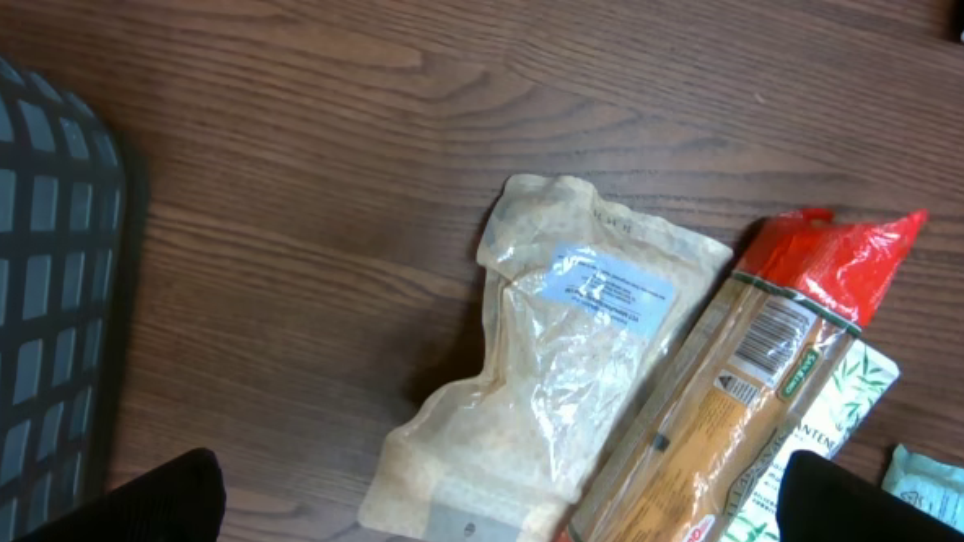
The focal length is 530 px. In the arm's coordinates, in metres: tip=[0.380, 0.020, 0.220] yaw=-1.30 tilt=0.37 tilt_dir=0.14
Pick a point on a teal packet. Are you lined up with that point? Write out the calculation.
Teal packet: pixel (943, 489)
Where the gripper would land: (471, 316)
Gap right in the picture: about 0.298 m
Gap up in the picture: about -0.107 m
Picture right, in the arm's axes = (cos(yaw), sin(yaw)) = (cos(-1.30), sin(-1.30)) = (0.267, -0.964)
Picture up, in the arm's axes = (-sin(yaw), cos(yaw)) = (0.964, 0.267)
Move = gap right * picture right + gap up * picture up = 0.298 * (0.267, -0.964) + (-0.107) * (0.964, 0.267) = (-0.024, -0.316) m
Target = tip + move = (0.380, 0.020) + (-0.024, -0.316) = (0.356, -0.296) m
Distance to move = sqrt((-0.024)^2 + (-0.316)^2) = 0.317 m
Lined up (within 0.02 m)? 0.317 >= 0.02, so no
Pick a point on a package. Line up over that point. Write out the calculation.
Package: pixel (600, 274)
Where the gripper would land: (471, 316)
Gap right in the picture: about 0.068 m
Gap up in the picture: about 0.028 m
Picture right, in the arm's axes = (cos(yaw), sin(yaw)) = (cos(-1.30), sin(-1.30)) = (0.267, -0.964)
Picture up, in the arm's axes = (-sin(yaw), cos(yaw)) = (0.964, 0.267)
Move = gap right * picture right + gap up * picture up = 0.068 * (0.267, -0.964) + 0.028 * (0.964, 0.267) = (0.045, -0.058) m
Target = tip + move = (0.380, 0.020) + (0.045, -0.058) = (0.425, -0.038) m
Distance to move = sqrt(0.045^2 + (-0.058)^2) = 0.073 m
Lined up before moving (within 0.02 m)? 0.073 >= 0.02, so no
